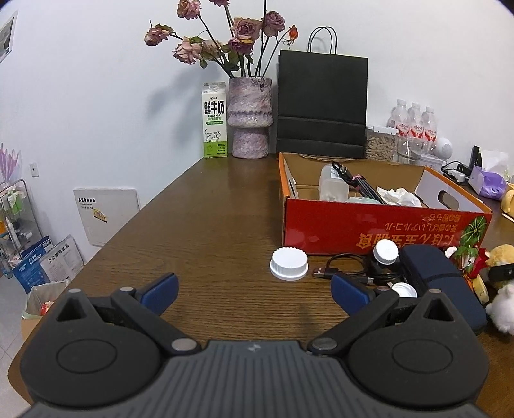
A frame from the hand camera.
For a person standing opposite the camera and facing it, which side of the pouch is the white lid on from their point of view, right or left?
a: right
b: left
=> a
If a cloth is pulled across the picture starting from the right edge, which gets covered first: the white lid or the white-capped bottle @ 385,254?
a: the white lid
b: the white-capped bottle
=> b
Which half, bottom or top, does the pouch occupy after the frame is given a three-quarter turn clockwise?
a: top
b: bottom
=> a
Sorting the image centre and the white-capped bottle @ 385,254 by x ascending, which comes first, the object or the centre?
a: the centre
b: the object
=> a
